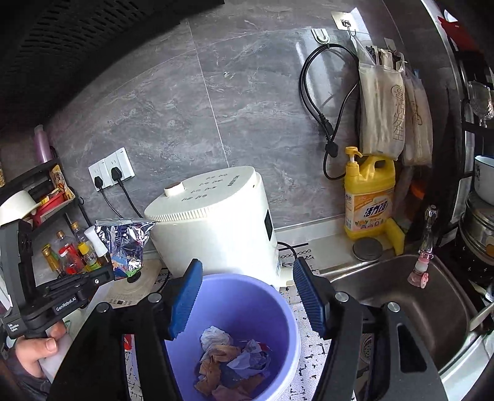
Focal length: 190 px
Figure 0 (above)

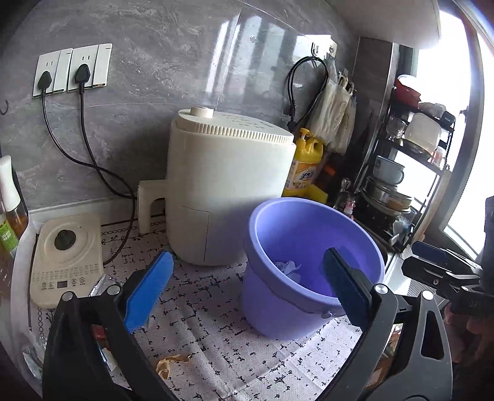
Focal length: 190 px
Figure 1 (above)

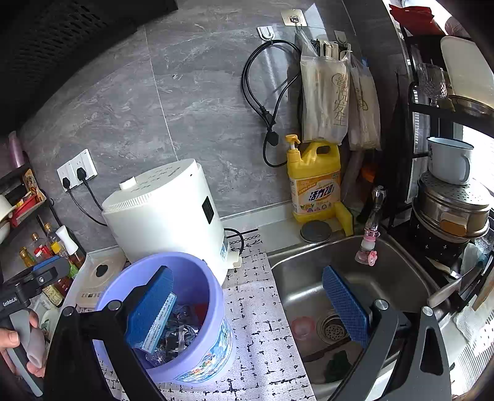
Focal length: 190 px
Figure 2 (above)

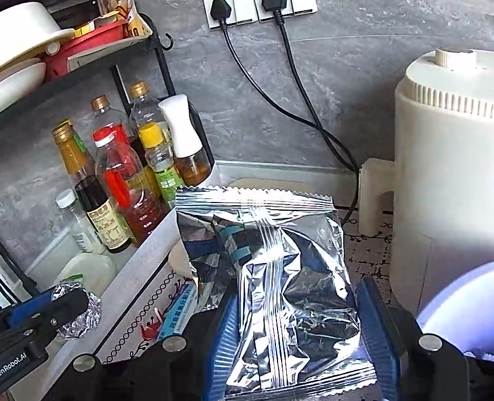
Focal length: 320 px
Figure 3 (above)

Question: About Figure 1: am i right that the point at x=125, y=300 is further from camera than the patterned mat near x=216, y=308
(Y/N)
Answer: N

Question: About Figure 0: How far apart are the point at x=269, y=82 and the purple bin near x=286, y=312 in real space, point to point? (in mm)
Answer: 428

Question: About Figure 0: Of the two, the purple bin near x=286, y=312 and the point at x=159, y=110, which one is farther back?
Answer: point at x=159, y=110

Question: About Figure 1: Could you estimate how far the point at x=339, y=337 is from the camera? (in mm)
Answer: 241

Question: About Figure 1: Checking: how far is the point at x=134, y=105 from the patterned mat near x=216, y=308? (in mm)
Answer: 408

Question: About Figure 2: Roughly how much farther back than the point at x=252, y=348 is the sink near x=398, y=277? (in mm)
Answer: 76

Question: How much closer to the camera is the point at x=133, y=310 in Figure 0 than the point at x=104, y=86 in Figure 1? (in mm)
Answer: 172

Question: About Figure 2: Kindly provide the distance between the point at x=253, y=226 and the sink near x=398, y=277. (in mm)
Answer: 437

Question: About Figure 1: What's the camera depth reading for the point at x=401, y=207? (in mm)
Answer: 504

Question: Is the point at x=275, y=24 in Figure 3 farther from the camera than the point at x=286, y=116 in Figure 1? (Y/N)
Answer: N

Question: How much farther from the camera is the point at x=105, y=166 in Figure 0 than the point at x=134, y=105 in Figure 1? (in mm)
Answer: 129

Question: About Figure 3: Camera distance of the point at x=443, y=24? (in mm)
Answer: 280

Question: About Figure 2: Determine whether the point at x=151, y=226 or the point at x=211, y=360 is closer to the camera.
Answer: point at x=211, y=360

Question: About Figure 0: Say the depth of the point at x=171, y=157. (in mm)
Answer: 433

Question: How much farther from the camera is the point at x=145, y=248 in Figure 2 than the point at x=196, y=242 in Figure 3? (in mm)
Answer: 154

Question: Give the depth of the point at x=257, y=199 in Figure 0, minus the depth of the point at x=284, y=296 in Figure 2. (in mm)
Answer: -180

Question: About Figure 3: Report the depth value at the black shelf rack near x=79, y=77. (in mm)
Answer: 382

